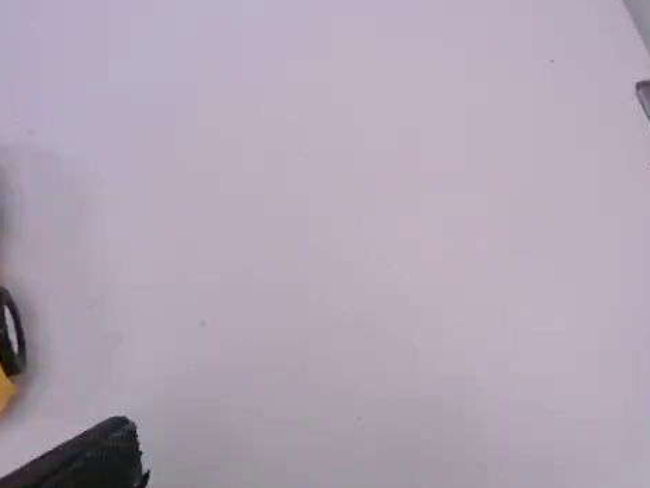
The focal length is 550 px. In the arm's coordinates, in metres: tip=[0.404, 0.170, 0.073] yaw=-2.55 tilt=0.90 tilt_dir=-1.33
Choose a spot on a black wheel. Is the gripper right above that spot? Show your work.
Black wheel: at (6, 332)
Spot straight below the gripper: (277, 453)
Error right in the picture ≈ -0.084 m
Error up in the picture ≈ 0.031 m
Picture right, in the arm's axes = (cos(yaw), sin(yaw)) = (cos(-2.55), sin(-2.55)) = (-0.830, -0.558)
Picture up, in the arm's axes = (-sin(yaw), cos(yaw)) = (0.558, -0.830)
Move = error right * picture right + error up * picture up = -0.084 * (-0.830, -0.558) + 0.031 * (0.558, -0.830) = (0.087, 0.021) m
Goal = tip + move = (0.404, 0.170) + (0.087, 0.021) = (0.491, 0.191) m
Length of the move = sqrt(0.087^2 + 0.021^2) = 0.089 m
Lined up (within 0.02 m)? 0.089 >= 0.02, so no
